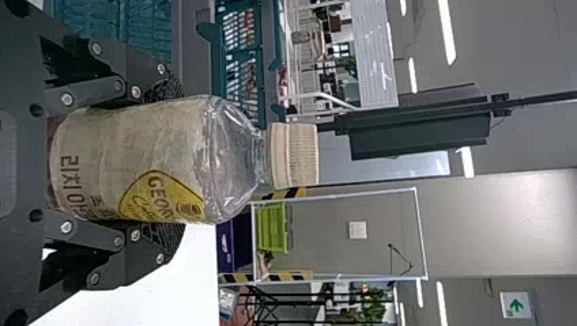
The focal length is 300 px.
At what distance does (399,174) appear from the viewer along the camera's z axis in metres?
2.230

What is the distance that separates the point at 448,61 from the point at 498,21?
3.731 ft

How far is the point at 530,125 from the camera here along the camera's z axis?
8.433 feet

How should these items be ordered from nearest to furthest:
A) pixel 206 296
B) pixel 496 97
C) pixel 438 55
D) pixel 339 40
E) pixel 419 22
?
pixel 206 296 → pixel 496 97 → pixel 438 55 → pixel 419 22 → pixel 339 40

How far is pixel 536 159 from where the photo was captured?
2.506m

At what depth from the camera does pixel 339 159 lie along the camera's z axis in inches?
91.72

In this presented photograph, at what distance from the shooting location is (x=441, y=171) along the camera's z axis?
2.165 m

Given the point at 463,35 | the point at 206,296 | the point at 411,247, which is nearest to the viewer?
the point at 206,296

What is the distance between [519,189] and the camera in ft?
6.627

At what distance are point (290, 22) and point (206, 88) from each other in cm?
152.1

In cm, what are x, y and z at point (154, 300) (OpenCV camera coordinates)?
(-25.3, 25.5, 53.6)

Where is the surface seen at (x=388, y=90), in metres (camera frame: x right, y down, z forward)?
(0.513, -0.384, 1.581)

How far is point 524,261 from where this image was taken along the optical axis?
6.409ft

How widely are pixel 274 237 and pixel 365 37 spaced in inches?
54.28

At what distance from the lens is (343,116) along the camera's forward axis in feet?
5.192

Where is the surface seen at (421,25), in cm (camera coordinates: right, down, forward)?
(240.0, -256.2, 548.8)

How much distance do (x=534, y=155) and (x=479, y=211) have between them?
3.319 ft

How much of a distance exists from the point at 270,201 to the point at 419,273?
3.763 ft

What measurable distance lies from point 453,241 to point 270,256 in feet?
4.263

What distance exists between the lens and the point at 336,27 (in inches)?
379.78

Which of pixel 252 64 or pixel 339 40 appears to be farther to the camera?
pixel 339 40

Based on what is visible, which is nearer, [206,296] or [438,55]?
[206,296]

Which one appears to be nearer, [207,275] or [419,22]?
[207,275]
